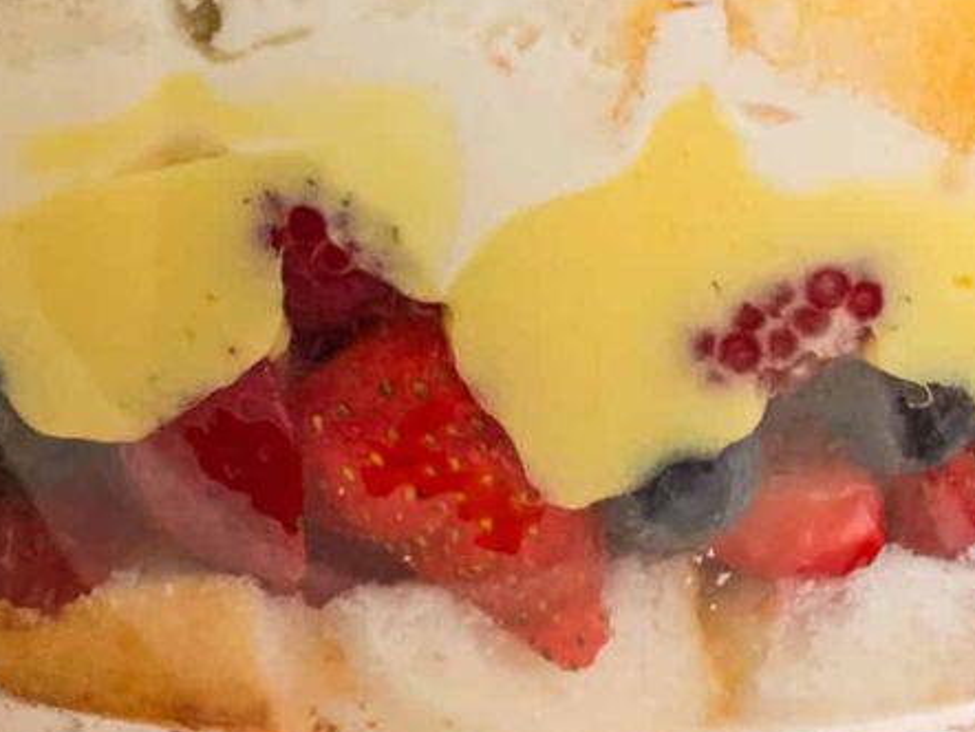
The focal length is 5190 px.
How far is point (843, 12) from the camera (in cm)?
42.8
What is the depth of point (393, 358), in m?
0.437
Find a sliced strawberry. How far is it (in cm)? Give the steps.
Position in the image: (448, 490)
Edge pixels: (323, 367), (601, 647)
Apparent size = sqrt((601 - 323)**2 + (647 - 367)**2) = 395 px
Physical size ~ 3.4 cm
Depth = focal length * physical size / apparent size = 5190 * 3.4 / 395 = 44.7 cm
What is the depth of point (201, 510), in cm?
45.2
